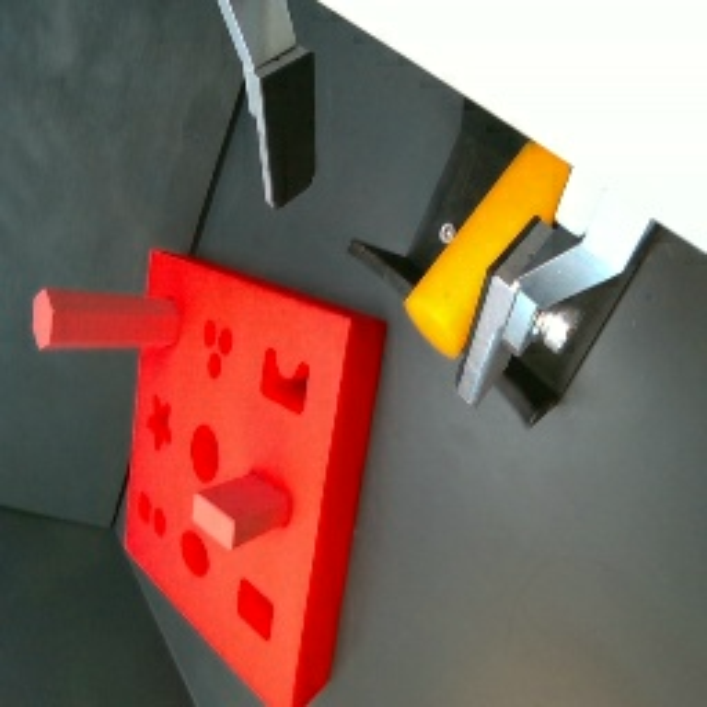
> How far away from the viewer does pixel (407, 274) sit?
Estimated at 25.5 centimetres.
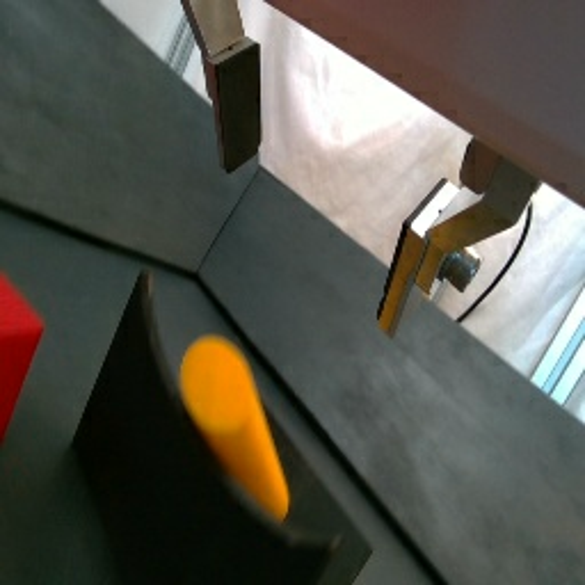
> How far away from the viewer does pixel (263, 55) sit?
Estimated at 77.7 centimetres.
